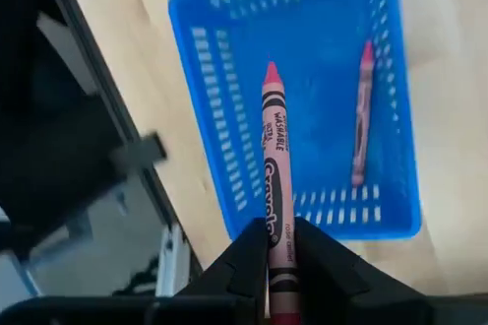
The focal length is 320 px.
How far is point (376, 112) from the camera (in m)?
0.198
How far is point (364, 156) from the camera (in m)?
0.208
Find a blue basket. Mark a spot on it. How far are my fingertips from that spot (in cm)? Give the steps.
Where the fingertips would meet: pixel (283, 228), depth ≈ 10.9 cm
Blue basket: pixel (224, 123), depth ≈ 20.6 cm
Forward = object depth - fingertip depth = 20.6 - 10.9 = 9.7 cm
Right of the fingertips ≈ -2.8 cm
Down from the fingertips ≈ -5.1 cm
Total distance = sqrt(forward^2 + right^2 + down^2) = sqrt(9.7^2 + (-2.8)^2 + (-5.1)^2) = 11.3 cm
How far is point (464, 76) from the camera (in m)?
0.183
